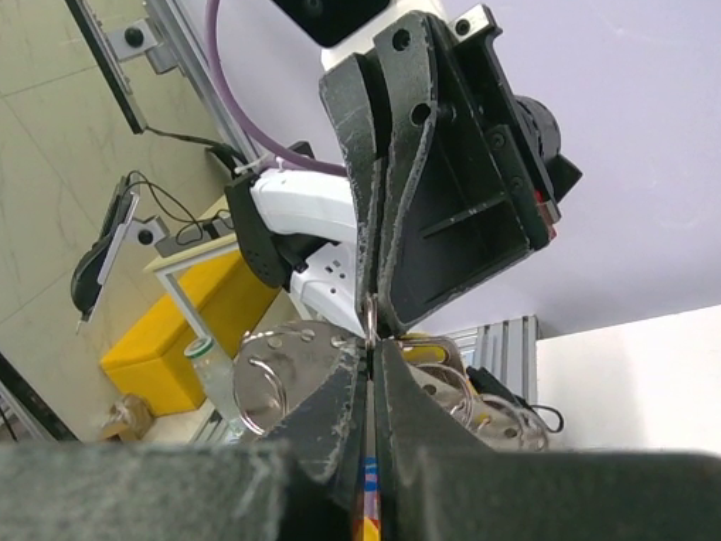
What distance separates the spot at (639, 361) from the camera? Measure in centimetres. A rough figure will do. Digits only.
65
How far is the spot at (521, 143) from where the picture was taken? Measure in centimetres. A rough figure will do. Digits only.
22
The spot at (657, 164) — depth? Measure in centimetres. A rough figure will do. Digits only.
66
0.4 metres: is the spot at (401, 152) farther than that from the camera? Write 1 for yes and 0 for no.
0
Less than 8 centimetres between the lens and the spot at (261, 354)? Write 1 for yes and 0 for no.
0
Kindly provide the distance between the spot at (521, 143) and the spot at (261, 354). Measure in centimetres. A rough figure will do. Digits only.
13
